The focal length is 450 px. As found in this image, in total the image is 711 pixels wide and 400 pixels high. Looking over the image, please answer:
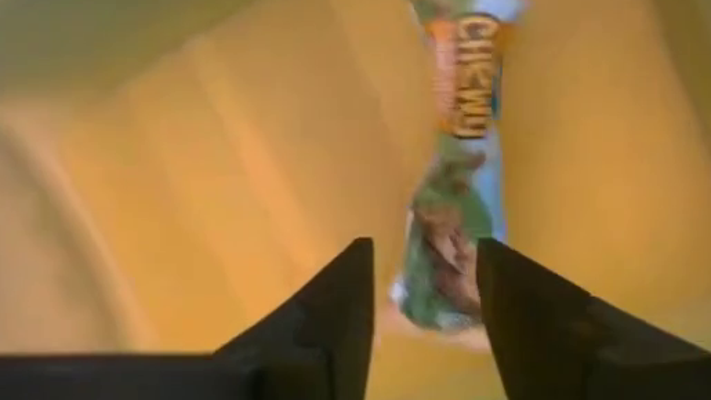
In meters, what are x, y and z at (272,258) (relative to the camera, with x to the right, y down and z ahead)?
(-0.035, 0.025, 0.192)

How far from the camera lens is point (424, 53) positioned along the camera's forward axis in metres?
0.155

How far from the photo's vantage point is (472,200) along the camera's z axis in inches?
5.54

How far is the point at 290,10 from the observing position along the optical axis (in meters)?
0.162

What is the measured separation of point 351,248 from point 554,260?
102mm

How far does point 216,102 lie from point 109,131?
0.171ft

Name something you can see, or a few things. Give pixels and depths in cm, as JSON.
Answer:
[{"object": "multicolour granola bar", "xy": [457, 123], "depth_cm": 13.9}]

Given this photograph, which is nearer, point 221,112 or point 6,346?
point 221,112

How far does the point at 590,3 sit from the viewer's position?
139 mm

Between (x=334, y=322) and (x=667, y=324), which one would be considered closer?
(x=334, y=322)

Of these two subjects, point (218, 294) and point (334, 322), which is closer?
point (334, 322)

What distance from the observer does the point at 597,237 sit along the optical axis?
15.9cm

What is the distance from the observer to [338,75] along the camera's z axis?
16.4 cm

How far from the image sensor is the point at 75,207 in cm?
20.6

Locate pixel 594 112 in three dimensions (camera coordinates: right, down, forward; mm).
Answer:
(84, -31, 149)

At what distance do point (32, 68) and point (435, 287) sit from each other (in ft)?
0.520

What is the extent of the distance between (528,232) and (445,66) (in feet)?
0.232

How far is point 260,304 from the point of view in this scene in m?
0.197
